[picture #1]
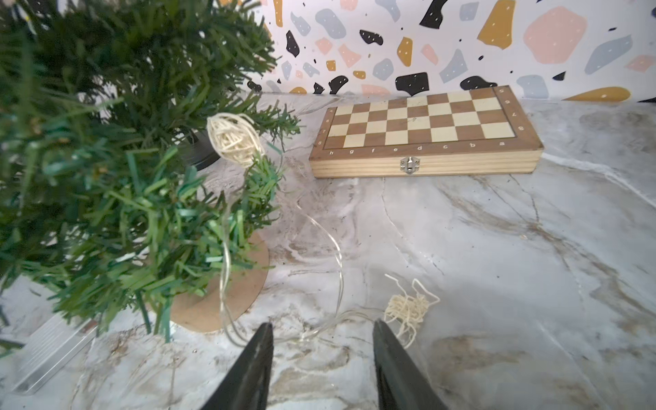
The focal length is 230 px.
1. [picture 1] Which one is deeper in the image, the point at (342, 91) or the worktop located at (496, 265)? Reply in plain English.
The point at (342, 91) is the more distant one.
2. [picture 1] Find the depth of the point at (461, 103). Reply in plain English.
It's about 28.8 cm away.
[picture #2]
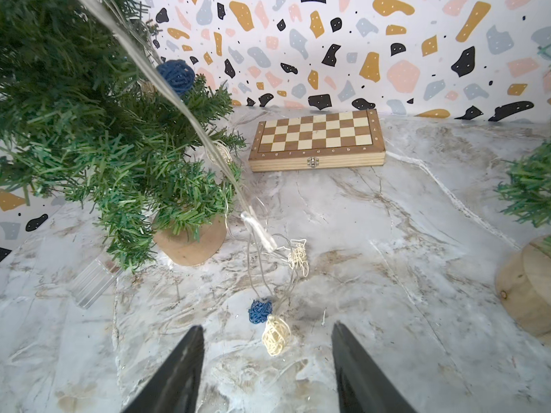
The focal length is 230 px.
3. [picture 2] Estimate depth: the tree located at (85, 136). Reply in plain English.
That's 17.0 cm.
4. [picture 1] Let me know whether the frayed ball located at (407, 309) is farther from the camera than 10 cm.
yes
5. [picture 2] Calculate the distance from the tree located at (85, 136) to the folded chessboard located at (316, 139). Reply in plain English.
Around 35.3 cm.
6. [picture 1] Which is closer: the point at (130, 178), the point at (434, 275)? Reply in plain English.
That would be the point at (130, 178).
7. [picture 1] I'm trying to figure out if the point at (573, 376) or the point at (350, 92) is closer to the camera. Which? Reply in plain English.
The nearer one is the point at (573, 376).
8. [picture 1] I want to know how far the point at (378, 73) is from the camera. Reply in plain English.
It's 42.6 cm away.
